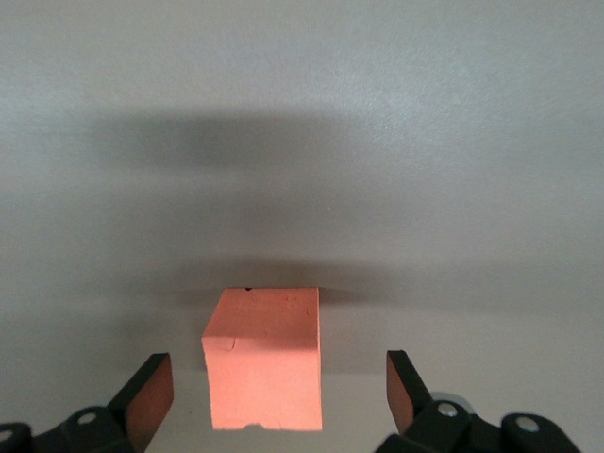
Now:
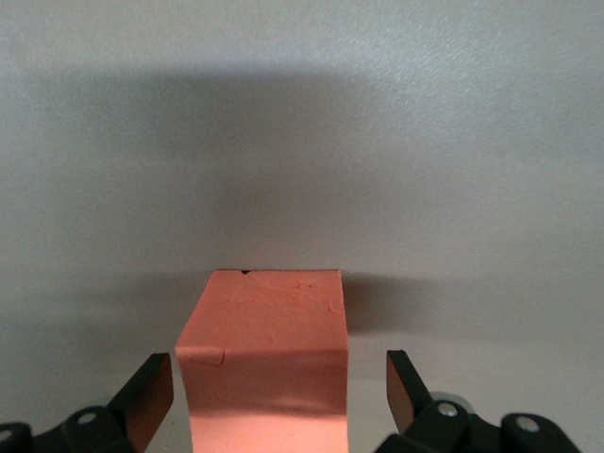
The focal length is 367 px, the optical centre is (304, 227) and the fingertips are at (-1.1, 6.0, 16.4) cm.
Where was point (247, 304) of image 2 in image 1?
[250, 310]
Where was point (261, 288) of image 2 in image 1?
[260, 300]
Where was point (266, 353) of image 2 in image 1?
[263, 342]
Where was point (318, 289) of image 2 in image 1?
[301, 300]
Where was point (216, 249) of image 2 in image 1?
[227, 271]
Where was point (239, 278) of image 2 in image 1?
[243, 294]
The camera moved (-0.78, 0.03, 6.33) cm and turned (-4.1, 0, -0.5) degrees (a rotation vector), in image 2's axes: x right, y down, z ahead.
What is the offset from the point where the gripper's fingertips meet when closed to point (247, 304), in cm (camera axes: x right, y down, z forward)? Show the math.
Same point in image 1: (250, 310)
Lens distortion: small
Without the rotation = (250, 310) rotated by (4.1, 0, 0.5) degrees = (250, 282)
Shift in y = 282 - 304 = -22 px
Pixels from centre = 282 - 227 = 55 px
Depth = (focal length · move down - pixels from centre · move ahead) / shift = (367 · 0.03 - 55 · 6.33) / (-22) = (11.01 - 348.15) / (-22) = -337.14 / (-22) = 15.3 cm
Right of the camera = (x - centre x) · depth / focal length = (247 - 304) · 15.3 / 367 = -2.4 cm
Down from the camera = (y - centre y) · depth / focal length = (304 - 227) · 15.3 / 367 = 3.2 cm
Offset = (right, down, depth) - fingertips = (-2.4, 3.2, 15.3) - (-1.1, 6.0, 16.4) = (-1.3, -2.8, -1.1) cm
Between the fingers? no
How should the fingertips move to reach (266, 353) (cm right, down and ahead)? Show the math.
Same point in image 1: (263, 342)
Lens distortion: small
Without the rotation = (263, 342) rotated by (4.1, 0, 0.5) degrees = (263, 313)
Shift in y = 313 - 353 = -40 px
Pixels from centre = 313 - 227 = 86 px
Depth = (focal length · move down - pixels from centre · move ahead) / shift = (367 · 0.03 - 86 · 6.33) / (-40) = (11.01 - 544.38) / (-40) = -533.37 / (-40) = 13.3 cm
Right of the camera = (x - centre x) · depth / focal length = (266 - 304) · 13.3 / 367 = -1.4 cm
Down from the camera = (y - centre y) · depth / focal length = (353 - 227) · 13.3 / 367 = 4.6 cm
Offset = (right, down, depth) - fingertips = (-1.4, 4.6, 13.3) - (-1.1, 6.0, 16.4) = (-0.3, -1.4, -3.1) cm
Between the fingers? maybe
